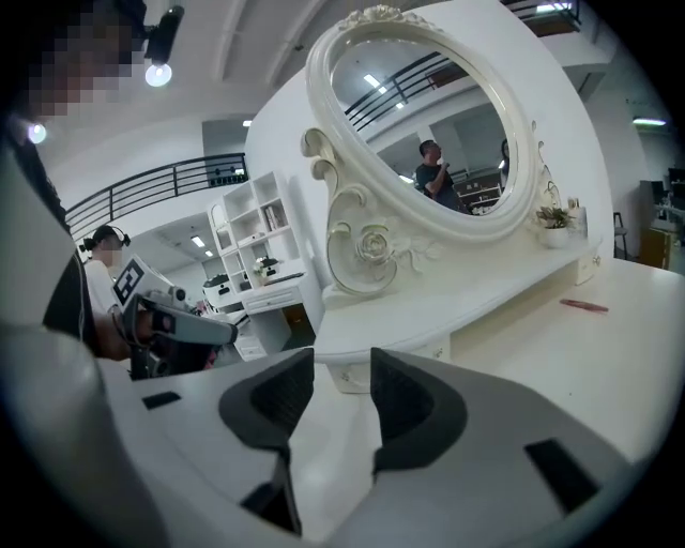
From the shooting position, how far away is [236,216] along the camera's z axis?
1.627 metres

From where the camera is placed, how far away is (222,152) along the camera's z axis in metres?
2.817

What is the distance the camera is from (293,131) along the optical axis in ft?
4.588

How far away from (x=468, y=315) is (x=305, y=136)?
1.189 feet

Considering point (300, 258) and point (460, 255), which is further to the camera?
point (300, 258)

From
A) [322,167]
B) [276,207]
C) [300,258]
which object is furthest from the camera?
[300,258]

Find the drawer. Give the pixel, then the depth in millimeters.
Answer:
(345, 375), 184 millimeters

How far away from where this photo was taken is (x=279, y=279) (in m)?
1.766

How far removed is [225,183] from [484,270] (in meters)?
4.475

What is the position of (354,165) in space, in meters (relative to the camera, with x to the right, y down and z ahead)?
(0.021, -0.172, 0.234)

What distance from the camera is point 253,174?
8.714 ft

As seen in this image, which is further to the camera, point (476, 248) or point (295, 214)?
point (295, 214)

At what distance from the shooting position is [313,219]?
1661 millimetres

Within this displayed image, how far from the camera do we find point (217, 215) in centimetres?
157.4

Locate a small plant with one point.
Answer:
(556,218)

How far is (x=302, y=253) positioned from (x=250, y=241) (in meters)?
0.582

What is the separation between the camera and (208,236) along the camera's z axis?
2.903 meters

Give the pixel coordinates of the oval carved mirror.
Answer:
(428, 118)

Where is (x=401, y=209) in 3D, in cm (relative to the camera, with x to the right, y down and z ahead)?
(9.8, -10.2, 24.6)

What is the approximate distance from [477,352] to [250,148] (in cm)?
393.9
